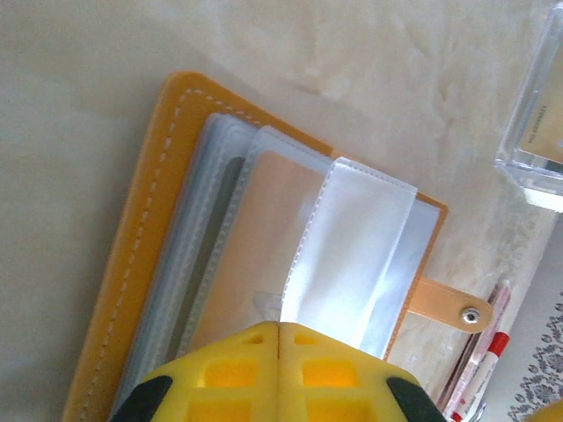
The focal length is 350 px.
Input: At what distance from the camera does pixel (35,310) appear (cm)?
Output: 6.7 cm.
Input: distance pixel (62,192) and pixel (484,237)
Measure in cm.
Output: 29.5 cm.
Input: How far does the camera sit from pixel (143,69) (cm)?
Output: 6.7 cm.
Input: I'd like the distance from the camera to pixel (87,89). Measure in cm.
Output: 6.2 cm.
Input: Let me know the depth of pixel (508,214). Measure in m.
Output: 0.307 m.
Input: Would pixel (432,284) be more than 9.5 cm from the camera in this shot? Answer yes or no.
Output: Yes.
